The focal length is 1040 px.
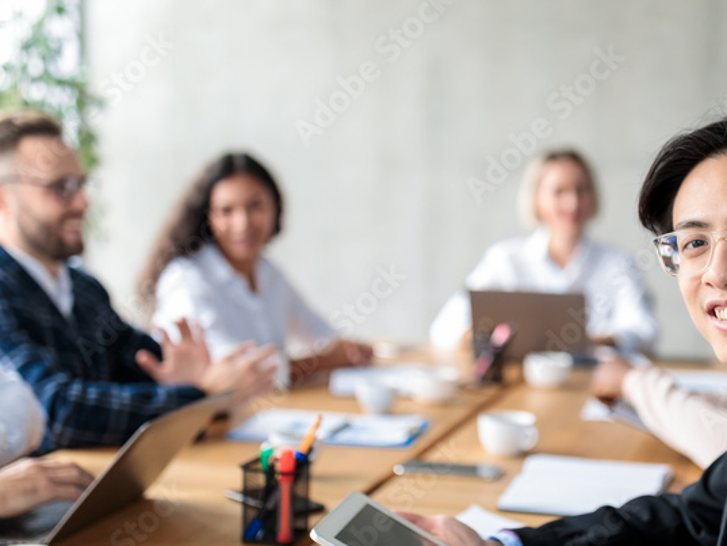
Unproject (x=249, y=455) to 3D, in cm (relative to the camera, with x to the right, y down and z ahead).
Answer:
(-23, 37, 214)

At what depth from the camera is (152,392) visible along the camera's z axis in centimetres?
238

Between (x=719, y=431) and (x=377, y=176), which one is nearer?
(x=719, y=431)

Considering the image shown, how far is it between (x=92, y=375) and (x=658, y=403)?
1.44 meters

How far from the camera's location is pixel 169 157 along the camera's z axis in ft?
18.5

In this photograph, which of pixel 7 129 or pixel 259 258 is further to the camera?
pixel 259 258

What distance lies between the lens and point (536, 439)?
87.0 inches

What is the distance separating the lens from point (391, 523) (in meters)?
1.35

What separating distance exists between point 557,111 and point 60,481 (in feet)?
12.3

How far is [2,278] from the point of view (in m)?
2.49

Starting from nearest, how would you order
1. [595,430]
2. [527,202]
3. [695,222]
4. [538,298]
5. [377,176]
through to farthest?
[695,222] < [595,430] < [538,298] < [527,202] < [377,176]

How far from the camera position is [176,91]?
5.62 meters

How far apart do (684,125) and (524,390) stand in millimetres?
2277

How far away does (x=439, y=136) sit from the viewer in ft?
17.0

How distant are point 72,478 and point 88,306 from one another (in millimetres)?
1197

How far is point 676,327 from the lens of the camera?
4880 mm

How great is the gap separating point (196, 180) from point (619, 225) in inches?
89.3

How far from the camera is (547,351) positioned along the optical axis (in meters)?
3.28

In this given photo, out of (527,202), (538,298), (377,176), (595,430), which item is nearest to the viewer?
(595,430)

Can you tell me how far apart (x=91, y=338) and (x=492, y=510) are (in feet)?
4.56

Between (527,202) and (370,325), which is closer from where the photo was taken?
(527,202)

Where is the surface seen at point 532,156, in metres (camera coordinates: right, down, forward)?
(0.82, -0.56, 5.01)

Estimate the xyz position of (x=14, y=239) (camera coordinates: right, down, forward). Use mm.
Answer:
(-851, -79, 2649)
